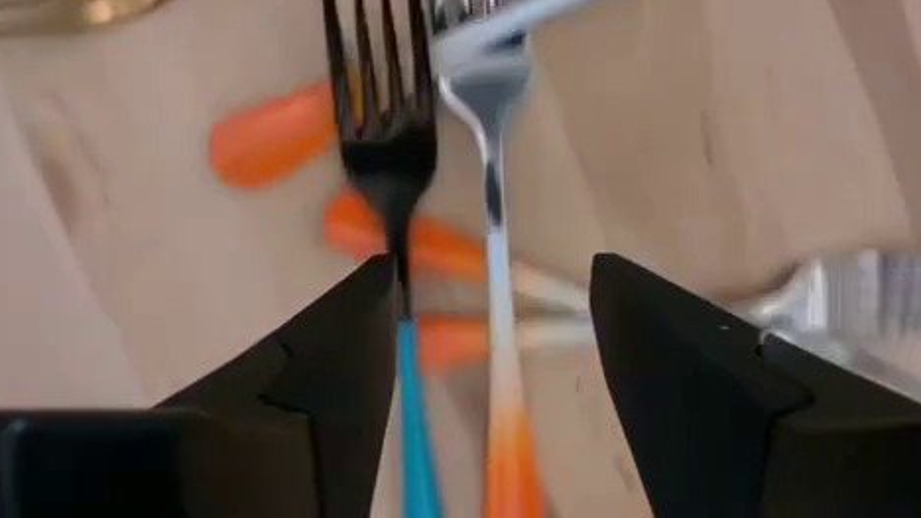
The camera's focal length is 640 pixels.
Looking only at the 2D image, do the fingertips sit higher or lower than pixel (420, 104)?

Lower

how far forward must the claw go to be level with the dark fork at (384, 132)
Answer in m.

0.065

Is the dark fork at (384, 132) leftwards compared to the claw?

Yes

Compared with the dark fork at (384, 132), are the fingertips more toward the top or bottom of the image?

Bottom

